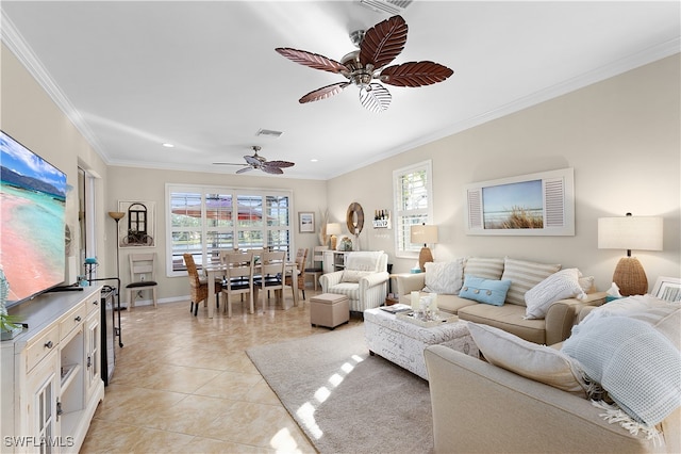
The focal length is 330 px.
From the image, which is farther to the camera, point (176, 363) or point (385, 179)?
point (385, 179)

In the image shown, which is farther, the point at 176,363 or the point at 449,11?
the point at 176,363

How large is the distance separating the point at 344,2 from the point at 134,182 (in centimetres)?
575

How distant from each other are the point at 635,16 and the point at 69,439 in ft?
14.9

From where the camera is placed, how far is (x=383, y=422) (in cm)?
223

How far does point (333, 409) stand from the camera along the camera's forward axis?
2.40 meters

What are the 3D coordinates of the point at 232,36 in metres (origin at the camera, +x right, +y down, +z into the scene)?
(-0.78, -1.37, 2.36)

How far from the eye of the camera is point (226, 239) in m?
7.05

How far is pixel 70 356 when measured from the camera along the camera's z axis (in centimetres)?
219

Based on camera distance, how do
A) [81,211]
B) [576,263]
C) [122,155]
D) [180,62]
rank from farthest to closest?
[122,155] > [81,211] > [576,263] > [180,62]

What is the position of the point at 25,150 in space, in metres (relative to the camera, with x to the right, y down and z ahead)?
(-1.85, -0.45, 1.92)

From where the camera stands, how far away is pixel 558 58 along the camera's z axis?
2.80 meters

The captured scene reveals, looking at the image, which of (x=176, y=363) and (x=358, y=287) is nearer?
(x=176, y=363)

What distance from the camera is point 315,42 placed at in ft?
8.09

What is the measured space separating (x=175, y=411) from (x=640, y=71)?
471 cm

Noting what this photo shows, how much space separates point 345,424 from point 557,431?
143cm

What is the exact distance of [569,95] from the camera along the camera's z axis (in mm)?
3307

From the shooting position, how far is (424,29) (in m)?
2.34

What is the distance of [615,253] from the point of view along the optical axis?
302 centimetres

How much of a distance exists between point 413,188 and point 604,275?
113 inches

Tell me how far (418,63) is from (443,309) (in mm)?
2483

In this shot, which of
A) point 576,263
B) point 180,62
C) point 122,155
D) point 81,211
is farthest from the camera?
point 122,155

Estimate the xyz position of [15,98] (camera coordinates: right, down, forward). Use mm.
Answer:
(-2289, -903, 2299)
